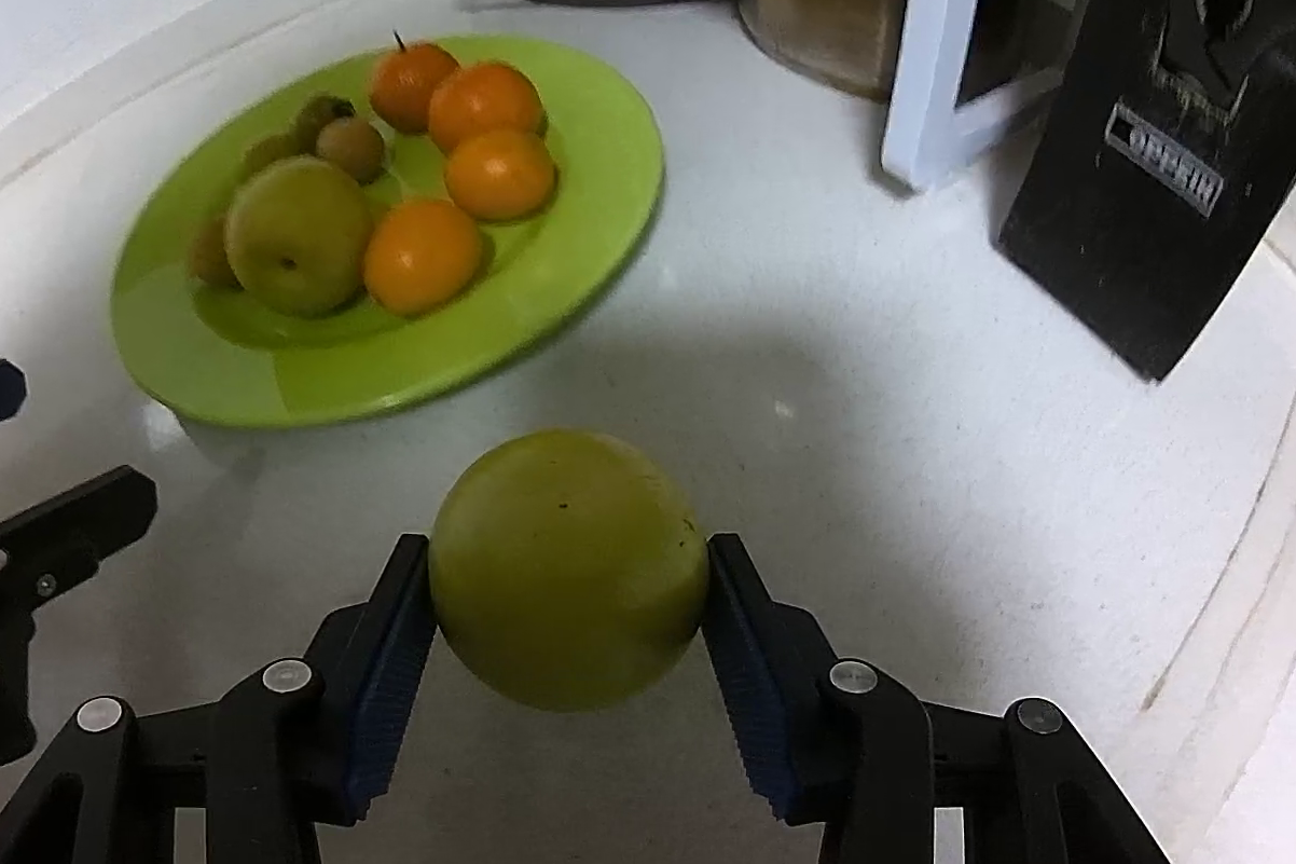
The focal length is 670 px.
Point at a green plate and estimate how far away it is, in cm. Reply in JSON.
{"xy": [225, 360], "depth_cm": 19.6}
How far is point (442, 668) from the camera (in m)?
0.14
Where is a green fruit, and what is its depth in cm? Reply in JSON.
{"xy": [567, 560], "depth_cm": 9.2}
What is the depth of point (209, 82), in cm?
37.3
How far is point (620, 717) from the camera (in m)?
0.13
